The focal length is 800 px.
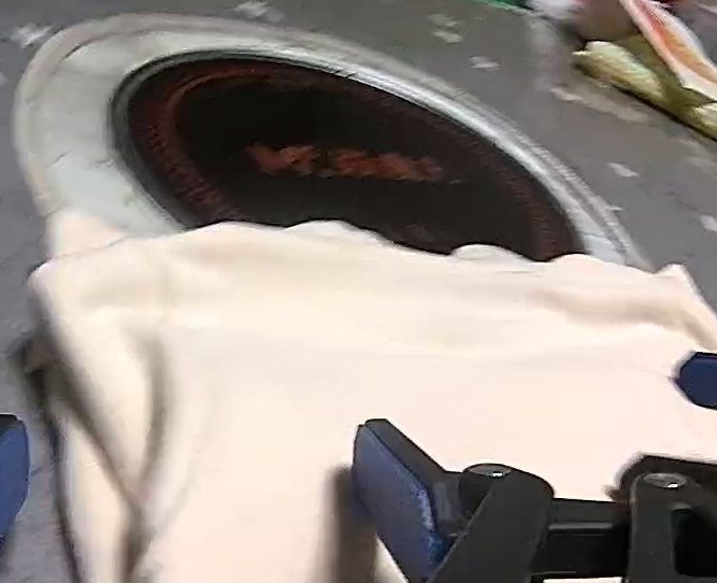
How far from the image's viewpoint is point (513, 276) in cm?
26.9

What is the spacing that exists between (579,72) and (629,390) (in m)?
0.476

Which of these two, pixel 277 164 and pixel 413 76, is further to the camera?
pixel 413 76

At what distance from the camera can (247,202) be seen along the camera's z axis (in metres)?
0.306

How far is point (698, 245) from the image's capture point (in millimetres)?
435

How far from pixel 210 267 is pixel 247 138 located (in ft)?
0.500

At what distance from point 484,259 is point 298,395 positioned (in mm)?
172

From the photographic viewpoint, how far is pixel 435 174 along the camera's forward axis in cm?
38.7

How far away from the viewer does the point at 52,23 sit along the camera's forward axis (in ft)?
1.230

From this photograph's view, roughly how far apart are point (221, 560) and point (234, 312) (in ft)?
0.248

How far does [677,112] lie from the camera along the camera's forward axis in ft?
2.119

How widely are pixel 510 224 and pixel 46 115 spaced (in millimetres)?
213

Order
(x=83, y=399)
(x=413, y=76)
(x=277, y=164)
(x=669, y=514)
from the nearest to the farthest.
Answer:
1. (x=669, y=514)
2. (x=83, y=399)
3. (x=277, y=164)
4. (x=413, y=76)

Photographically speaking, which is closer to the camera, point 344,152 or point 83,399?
point 83,399

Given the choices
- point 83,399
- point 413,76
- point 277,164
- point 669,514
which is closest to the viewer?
point 669,514

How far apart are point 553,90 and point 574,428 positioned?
40.6 cm

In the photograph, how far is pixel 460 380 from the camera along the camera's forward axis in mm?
215

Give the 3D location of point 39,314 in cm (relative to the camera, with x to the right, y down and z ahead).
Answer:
(-7.6, 0.6, 18.0)

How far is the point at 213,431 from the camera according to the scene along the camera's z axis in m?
0.159

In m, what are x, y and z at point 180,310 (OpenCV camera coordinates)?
(-0.044, 0.005, 0.194)

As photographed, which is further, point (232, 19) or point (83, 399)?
point (232, 19)

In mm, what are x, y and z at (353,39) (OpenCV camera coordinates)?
(0, -163, 505)

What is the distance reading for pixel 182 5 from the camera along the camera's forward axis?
0.451m
